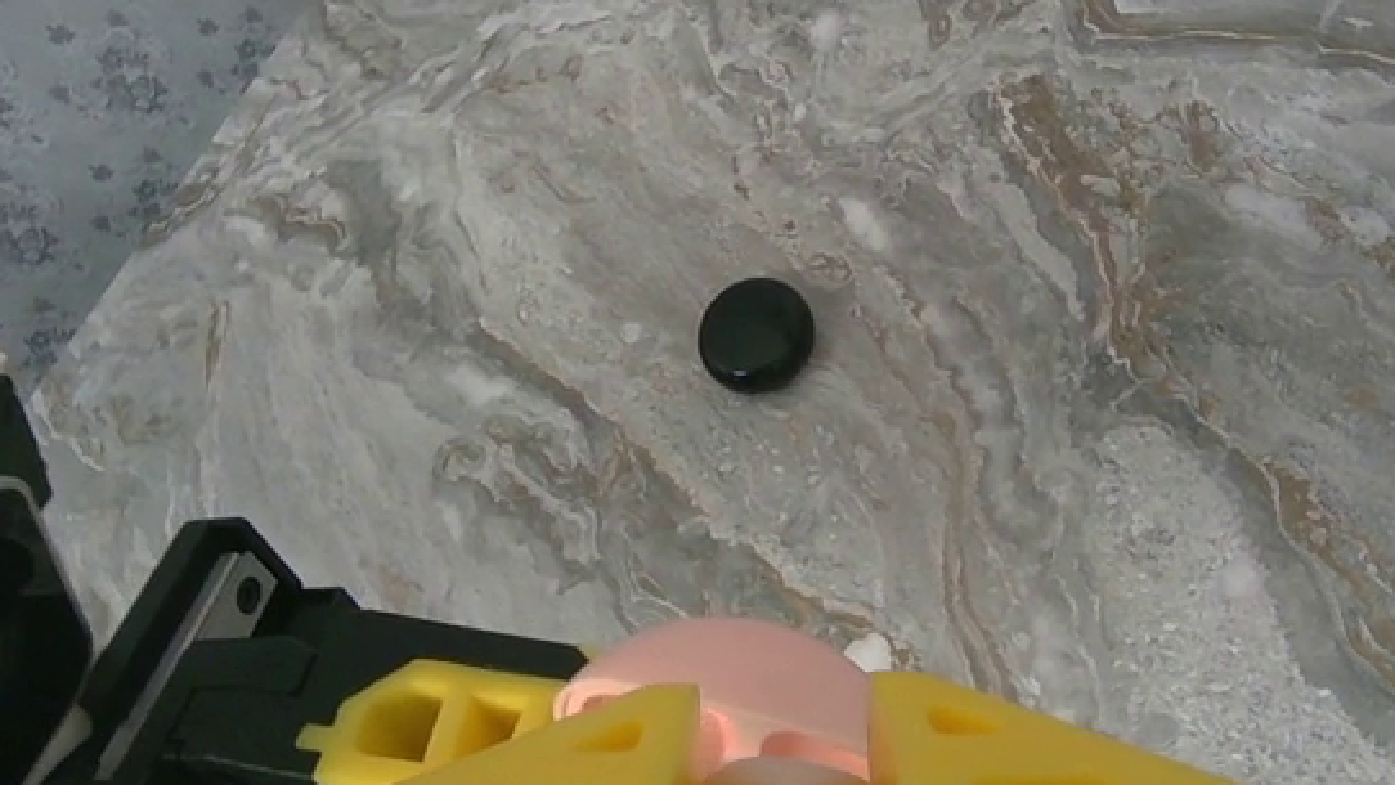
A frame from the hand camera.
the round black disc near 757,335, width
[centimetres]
4.8
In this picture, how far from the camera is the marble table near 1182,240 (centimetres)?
37.4
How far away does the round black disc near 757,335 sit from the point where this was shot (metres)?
0.404
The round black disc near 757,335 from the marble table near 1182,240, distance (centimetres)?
16.6
